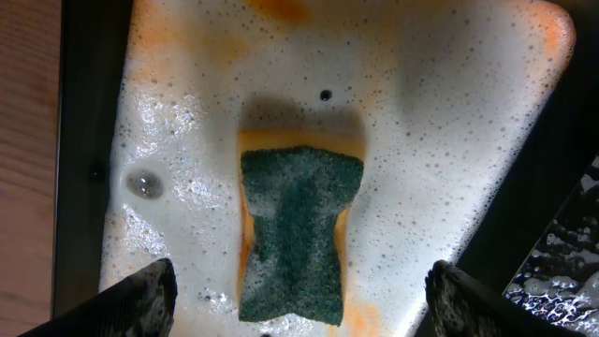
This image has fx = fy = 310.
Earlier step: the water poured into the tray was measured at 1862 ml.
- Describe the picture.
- A dark green and orange sponge lies in a dark-sided tray covered in whitish, bubbly suds, with black gripper fingers at the bottom corners and a wooden surface at the left.
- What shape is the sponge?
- Rectangular with a pinched-in waist
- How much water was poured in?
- The water poured in was measured at 1862 ml.
- Would you say pixel (41,124) is behind pixel (131,280), depth-wise, from the camera's view?
- yes
- Give an estimate of the distance between the green sponge seen at (298,225) and the foamy rectangular tray seen at (82,151). Tell me briefly.
- That's roughly 107 mm.
- From the viewpoint of this shot, is the green sponge seen at (298,225) under 200 mm away?
- yes
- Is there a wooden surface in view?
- Yes, a brown wooden surface shows at the left.
